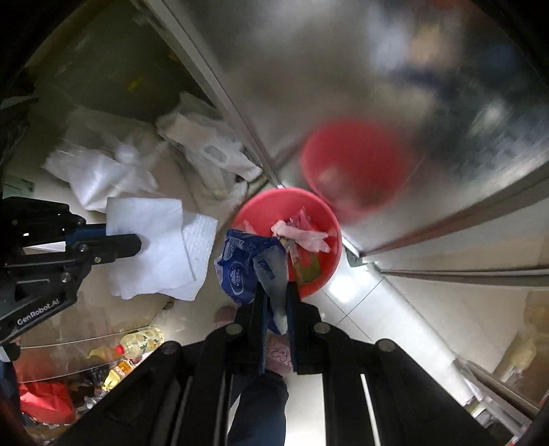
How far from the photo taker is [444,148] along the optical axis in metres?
0.075

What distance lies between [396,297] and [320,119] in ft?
1.797

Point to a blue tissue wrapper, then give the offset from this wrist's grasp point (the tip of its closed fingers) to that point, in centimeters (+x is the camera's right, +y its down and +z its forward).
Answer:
[240, 271], offset (-2.5, -1.1, 1.1)

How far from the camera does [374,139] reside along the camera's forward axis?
0.120 m

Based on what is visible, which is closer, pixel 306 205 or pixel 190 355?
pixel 190 355

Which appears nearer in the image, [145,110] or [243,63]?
[243,63]

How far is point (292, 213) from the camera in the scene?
0.428m

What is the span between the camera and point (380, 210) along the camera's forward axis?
8.33 inches

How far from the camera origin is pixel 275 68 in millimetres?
118

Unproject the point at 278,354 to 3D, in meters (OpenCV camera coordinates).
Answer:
(0.007, 0.319, 0.489)

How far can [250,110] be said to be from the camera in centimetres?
22.4

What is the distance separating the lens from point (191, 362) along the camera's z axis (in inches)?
2.54

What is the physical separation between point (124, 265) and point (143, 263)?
0.012 meters

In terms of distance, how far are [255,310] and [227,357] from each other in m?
0.032

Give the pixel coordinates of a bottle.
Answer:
(141, 340)

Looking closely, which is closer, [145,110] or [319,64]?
[319,64]

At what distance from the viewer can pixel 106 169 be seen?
0.751ft

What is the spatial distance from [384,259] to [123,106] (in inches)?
22.16

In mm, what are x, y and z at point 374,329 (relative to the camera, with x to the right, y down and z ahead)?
(288, 275, 509)
